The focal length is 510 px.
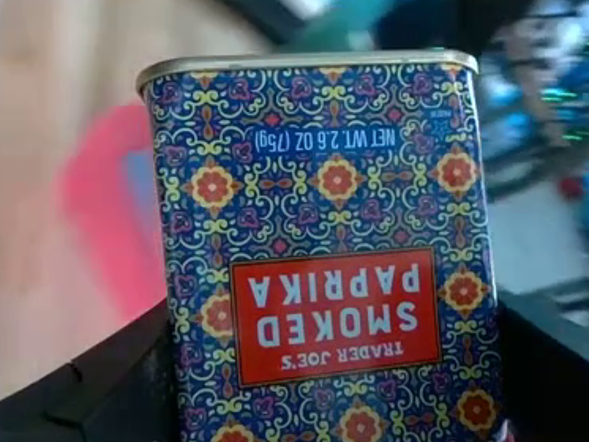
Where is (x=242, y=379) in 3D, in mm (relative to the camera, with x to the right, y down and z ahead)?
(-9, 26, 85)

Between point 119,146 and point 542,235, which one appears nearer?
point 119,146

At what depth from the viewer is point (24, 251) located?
11.07 inches

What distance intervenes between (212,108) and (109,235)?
0.857 feet

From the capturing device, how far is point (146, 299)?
332mm

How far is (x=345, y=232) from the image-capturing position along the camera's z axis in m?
0.09

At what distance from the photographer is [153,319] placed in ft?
0.30

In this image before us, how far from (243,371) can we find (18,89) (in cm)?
29.8

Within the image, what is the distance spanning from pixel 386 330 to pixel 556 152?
3.97m

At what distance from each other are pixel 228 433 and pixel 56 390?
0.03m

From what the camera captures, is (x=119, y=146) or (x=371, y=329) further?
(x=119, y=146)

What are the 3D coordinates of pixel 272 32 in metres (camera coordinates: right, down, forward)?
(-0.024, -0.209, 0.580)

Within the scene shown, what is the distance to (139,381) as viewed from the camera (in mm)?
73

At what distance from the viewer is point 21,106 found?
31.3 centimetres

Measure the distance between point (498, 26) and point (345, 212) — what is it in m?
0.12

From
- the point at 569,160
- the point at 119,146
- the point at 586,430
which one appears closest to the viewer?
the point at 586,430

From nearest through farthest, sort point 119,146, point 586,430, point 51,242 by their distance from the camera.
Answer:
1. point 586,430
2. point 51,242
3. point 119,146

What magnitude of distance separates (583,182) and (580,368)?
4012 millimetres

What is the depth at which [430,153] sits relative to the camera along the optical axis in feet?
0.31

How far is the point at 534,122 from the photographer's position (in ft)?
11.81

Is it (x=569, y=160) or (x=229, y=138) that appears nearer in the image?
(x=229, y=138)

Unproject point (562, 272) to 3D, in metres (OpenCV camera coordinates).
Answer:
(1.946, 0.374, 3.664)

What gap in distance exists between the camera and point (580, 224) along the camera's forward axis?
3590mm
